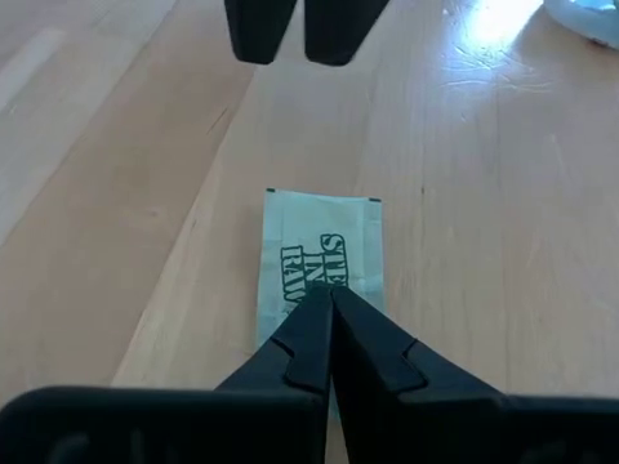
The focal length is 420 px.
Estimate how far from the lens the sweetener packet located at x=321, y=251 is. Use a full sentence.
The sweetener packet located at x=321, y=251 appears at a camera distance of 11.1 cm.
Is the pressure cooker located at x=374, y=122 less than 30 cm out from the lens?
This image doesn't seem to have a pressure cooker in it.
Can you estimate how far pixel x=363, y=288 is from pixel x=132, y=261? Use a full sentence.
Pixel x=132, y=261 and pixel x=363, y=288 are 6.1 cm apart.
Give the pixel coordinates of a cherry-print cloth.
I'd need a view that shows the cherry-print cloth, and this one doesn't.
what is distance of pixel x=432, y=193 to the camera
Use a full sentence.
Pixel x=432, y=193 lies at roughly 13.0 cm from the camera.
